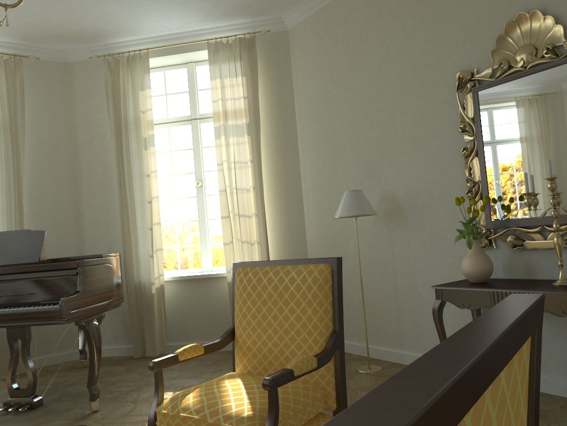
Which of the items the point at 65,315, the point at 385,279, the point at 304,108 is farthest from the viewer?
the point at 304,108

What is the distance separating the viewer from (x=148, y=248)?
5382 mm

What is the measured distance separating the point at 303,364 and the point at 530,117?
244 cm

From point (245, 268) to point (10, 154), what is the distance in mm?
4001

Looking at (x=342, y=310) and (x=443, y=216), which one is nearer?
(x=342, y=310)

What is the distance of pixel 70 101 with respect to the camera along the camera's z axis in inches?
231

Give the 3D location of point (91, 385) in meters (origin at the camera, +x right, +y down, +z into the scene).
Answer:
(-1.46, 1.31, 3.73)

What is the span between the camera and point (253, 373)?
95.1 inches

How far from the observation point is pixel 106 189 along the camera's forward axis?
5.75m

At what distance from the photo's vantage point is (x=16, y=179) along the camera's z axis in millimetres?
5264

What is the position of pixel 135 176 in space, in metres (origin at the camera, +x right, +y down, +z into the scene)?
(-1.67, -0.42, 5.54)

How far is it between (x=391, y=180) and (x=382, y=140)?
0.38m

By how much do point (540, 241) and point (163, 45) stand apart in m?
4.46

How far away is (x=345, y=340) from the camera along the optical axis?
4925 mm

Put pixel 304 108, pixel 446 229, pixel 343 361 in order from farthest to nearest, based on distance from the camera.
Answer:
pixel 304 108
pixel 446 229
pixel 343 361

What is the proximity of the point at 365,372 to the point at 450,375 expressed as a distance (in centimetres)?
401

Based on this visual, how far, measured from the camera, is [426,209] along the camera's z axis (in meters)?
4.07

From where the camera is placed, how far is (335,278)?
2.21 m

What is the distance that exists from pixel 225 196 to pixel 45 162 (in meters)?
2.16

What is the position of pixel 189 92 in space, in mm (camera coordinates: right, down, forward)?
(-1144, -1452, 5949)

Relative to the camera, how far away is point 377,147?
4.48 meters

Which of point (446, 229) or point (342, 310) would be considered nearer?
point (342, 310)

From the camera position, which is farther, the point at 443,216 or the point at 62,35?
the point at 62,35
